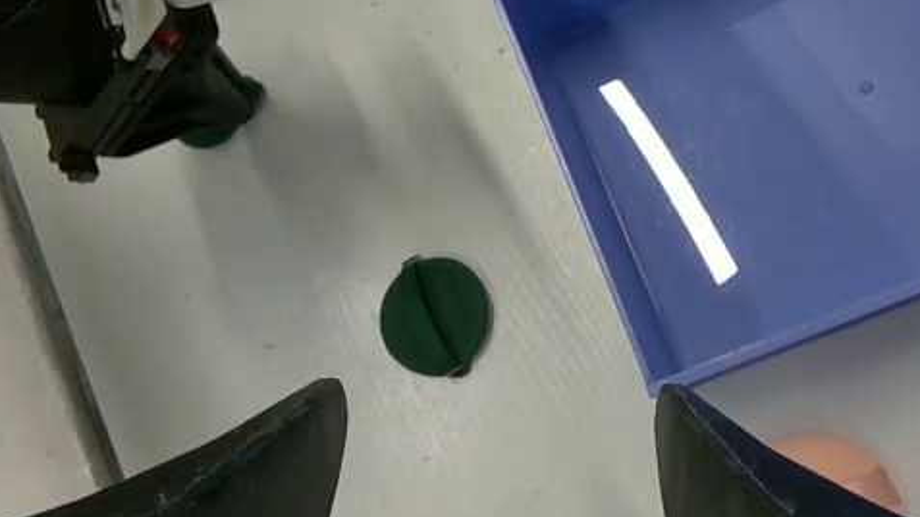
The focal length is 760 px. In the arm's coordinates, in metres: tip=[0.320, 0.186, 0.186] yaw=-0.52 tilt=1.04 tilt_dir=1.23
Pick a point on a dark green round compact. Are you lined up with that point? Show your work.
Dark green round compact: pixel (438, 307)
Going straight down, the gripper lands at: (638, 406)
Error right in the image ≈ -0.088 m
Error up in the image ≈ 0.044 m
Image right, in the arm's axes = (cos(yaw), sin(yaw)) = (cos(-0.52), sin(-0.52)) = (0.868, -0.497)
Image up, in the arm's axes = (-sin(yaw), cos(yaw)) = (0.497, 0.868)
Move = error right * image right + error up * image up = -0.088 * (0.868, -0.497) + 0.044 * (0.497, 0.868) = (-0.055, 0.082) m
Target = tip + move = (0.320, 0.186) + (-0.055, 0.082) = (0.265, 0.268) m
Distance to move = sqrt((-0.055)^2 + 0.082^2) = 0.099 m
Lined up (within 0.02 m)? 0.099 >= 0.02, so no
